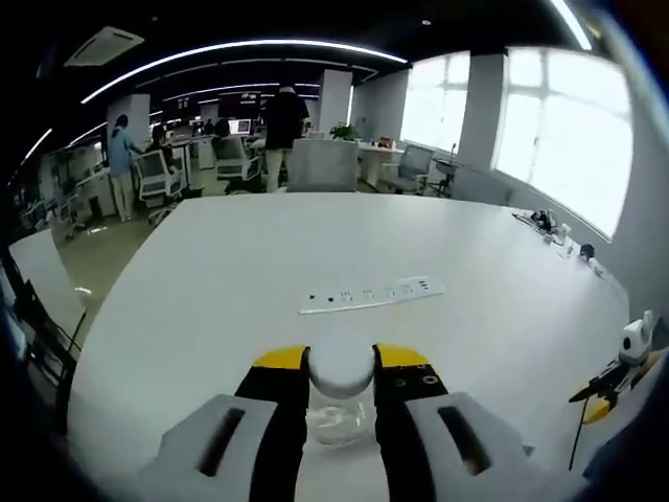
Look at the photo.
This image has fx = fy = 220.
> What distance is the spot at pixel 440,190 from the camera at?
263 cm
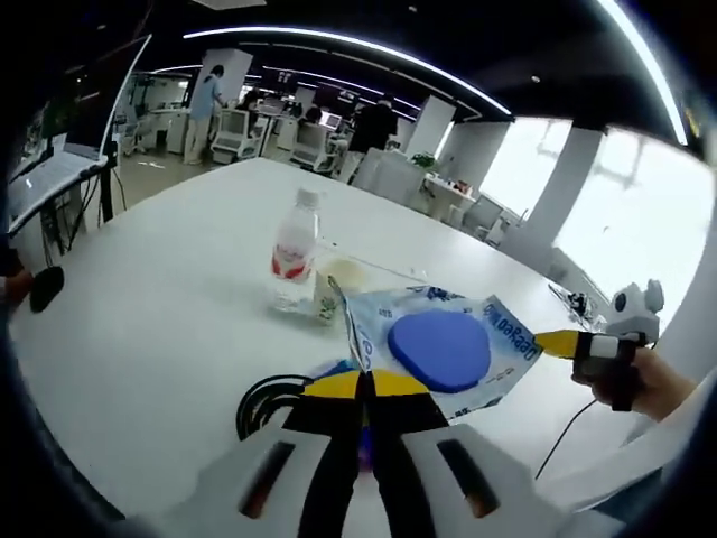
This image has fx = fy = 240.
> What distance is the spot at pixel 418,81 from the camera at?
398 cm
